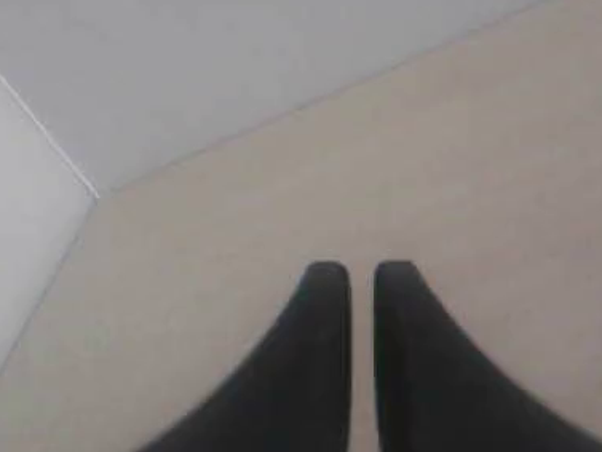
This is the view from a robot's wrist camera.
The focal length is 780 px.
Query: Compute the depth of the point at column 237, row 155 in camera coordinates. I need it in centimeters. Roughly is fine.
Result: The depth is 71cm.
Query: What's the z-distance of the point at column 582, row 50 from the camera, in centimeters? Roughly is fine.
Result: Roughly 56cm from the viewpoint.
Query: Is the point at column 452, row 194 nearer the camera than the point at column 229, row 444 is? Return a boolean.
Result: false
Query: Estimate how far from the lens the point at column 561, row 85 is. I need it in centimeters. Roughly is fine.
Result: Maybe 54cm.
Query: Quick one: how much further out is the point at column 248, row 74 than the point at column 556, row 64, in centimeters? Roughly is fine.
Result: by 14cm
